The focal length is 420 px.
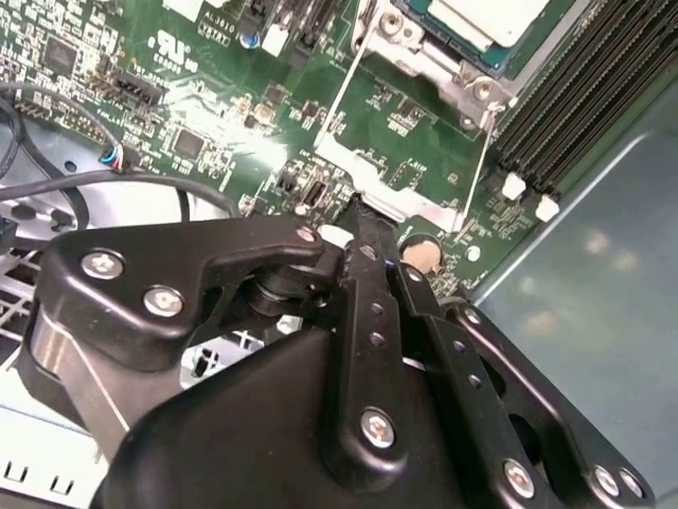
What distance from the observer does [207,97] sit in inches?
6.96

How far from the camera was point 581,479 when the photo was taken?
8.0 cm

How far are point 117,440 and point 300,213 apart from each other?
14.1 centimetres

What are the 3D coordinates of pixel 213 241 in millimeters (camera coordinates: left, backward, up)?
(27, -92, 2)

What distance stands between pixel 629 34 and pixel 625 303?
0.105 metres

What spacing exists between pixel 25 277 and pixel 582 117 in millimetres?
257

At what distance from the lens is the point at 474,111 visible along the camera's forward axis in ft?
0.583

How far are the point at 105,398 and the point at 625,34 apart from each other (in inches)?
8.22

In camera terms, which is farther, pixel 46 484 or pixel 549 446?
pixel 46 484

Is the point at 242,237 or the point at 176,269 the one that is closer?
the point at 176,269

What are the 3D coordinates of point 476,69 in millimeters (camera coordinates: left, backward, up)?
(-56, -168, 74)

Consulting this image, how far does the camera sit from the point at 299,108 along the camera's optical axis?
0.180 metres

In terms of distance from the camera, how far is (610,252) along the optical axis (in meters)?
0.166

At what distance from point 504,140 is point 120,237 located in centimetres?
16.2

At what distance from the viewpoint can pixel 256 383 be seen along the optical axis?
0.068 m

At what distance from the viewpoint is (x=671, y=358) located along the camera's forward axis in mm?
138

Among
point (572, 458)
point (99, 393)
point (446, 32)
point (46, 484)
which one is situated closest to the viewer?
point (99, 393)

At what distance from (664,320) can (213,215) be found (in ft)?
0.640

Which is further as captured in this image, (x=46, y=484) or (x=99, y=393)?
(x=46, y=484)

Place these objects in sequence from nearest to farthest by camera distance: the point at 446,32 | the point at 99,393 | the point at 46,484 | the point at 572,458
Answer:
the point at 99,393, the point at 572,458, the point at 446,32, the point at 46,484

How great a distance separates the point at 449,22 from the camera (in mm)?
156

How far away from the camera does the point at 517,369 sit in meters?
0.104

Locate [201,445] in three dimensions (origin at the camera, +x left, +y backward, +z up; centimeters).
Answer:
(1.8, -5.5, -2.5)
